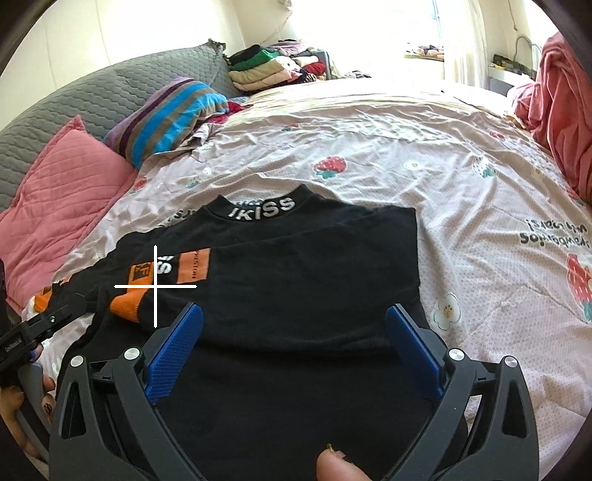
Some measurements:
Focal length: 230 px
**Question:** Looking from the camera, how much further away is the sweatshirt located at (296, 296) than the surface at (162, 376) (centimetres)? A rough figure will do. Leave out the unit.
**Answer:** 14

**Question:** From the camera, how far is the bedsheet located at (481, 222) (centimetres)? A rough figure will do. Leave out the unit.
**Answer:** 21

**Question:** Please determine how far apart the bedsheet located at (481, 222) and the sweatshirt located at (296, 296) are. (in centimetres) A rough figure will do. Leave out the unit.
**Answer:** 24

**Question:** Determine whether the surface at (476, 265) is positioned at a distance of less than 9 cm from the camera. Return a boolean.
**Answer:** False

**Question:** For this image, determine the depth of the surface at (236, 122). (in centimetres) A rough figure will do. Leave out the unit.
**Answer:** 80

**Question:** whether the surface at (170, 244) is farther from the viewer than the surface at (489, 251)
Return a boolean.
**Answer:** True

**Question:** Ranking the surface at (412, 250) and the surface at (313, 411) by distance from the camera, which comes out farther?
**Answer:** surface at (412, 250)

